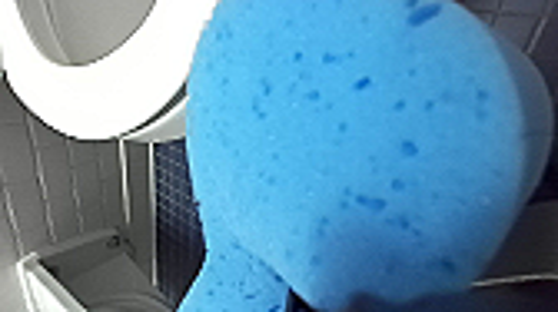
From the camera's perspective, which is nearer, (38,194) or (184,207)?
(38,194)

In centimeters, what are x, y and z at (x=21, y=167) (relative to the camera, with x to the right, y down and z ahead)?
(-64.1, 2.3, 73.9)

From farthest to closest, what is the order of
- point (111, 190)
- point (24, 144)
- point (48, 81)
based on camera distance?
point (111, 190) → point (24, 144) → point (48, 81)

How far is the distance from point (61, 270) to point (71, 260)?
3.6cm

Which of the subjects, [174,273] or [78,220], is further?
[174,273]

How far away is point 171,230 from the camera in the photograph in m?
1.108

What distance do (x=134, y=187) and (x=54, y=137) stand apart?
1.037ft

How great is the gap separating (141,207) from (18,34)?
811mm

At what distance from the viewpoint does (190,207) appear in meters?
0.984

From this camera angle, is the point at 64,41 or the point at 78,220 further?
the point at 78,220

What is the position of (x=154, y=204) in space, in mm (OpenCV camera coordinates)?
(-452, 177, 1122)

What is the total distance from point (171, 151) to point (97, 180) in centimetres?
24.4

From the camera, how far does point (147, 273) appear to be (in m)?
1.239

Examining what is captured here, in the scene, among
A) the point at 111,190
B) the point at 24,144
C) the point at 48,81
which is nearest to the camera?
the point at 48,81

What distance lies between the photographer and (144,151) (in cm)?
101.2

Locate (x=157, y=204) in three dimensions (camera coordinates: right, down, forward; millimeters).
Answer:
(-435, 175, 1112)

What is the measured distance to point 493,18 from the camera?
1.374ft

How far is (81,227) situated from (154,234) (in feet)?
1.001

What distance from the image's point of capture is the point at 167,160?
39.10 inches

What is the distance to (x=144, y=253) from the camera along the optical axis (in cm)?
118.5

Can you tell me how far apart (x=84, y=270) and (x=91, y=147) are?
0.417 metres

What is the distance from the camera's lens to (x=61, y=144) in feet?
2.618

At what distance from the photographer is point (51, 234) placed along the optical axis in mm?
857
